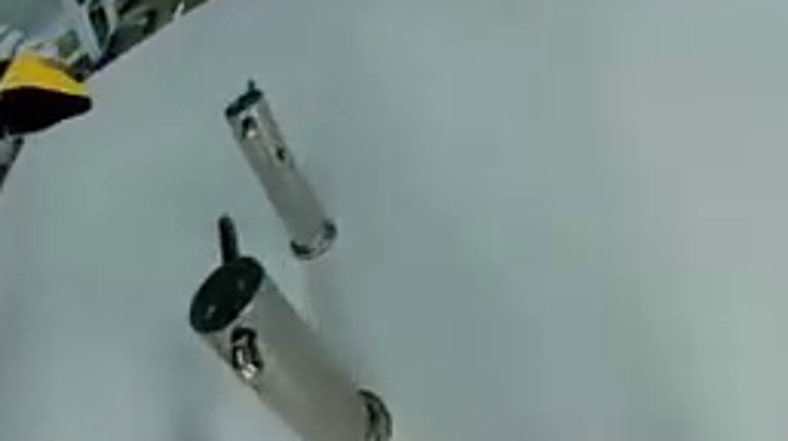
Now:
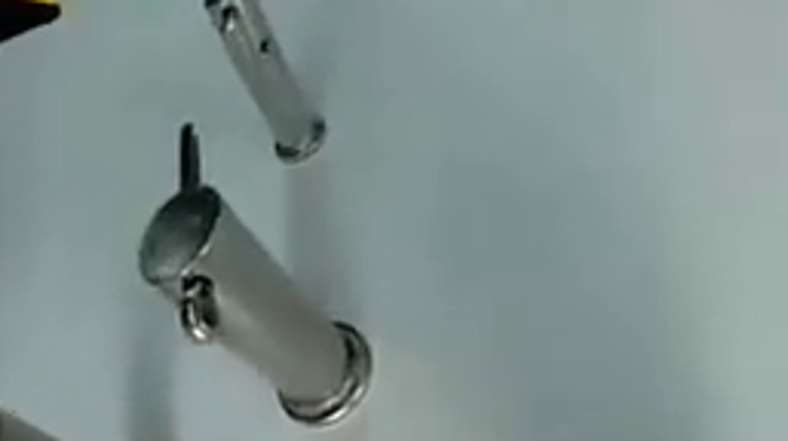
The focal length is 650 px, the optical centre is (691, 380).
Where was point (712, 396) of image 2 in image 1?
[695, 429]
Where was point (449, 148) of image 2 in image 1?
[448, 239]
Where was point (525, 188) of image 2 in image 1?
[518, 268]
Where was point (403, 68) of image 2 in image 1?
[402, 173]
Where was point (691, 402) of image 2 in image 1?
[676, 435]
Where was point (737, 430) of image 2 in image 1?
out of view
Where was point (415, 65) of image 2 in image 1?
[413, 169]
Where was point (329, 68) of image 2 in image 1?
[335, 176]
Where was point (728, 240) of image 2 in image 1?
[699, 295]
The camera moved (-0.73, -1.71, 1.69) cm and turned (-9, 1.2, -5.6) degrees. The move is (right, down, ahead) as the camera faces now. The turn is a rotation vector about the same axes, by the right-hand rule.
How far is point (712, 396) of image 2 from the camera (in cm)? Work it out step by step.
In image 1: (695, 429)
Lens distortion: small
Without the rotation = (695, 429) rotated by (9, -1.2, 5.6) degrees = (682, 326)
Parallax in y = 326 - 396 = -70 px
Pixels from centre = 326 - 380 = -54 px
Depth = (focal length × move down - pixels from centre × move ahead) / parallax = (650 × (-1.71) - (-54) × 1.69) / (-70) = (-1111.5 - (-91.26)) / (-70) = -1020.24 / (-70) = 14.6 cm
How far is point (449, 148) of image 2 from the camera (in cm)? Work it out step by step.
In image 1: (448, 239)
Lens distortion: too large to triangulate
Depth ≈ 16.8 cm
